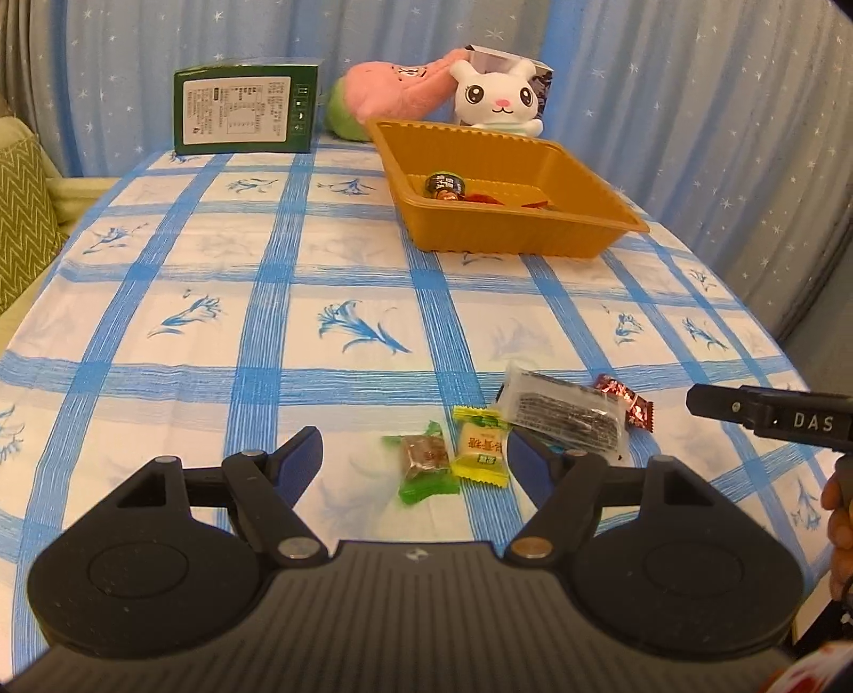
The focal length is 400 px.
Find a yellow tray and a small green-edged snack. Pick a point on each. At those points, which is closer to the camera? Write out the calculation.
Yellow tray: at (516, 169), depth: about 48.6 cm
Small green-edged snack: at (427, 475), depth: about 18.1 cm
Depths: 18.1 < 48.6
Closer: small green-edged snack
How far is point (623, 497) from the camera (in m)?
0.082
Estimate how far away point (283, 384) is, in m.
0.219
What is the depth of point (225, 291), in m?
0.266
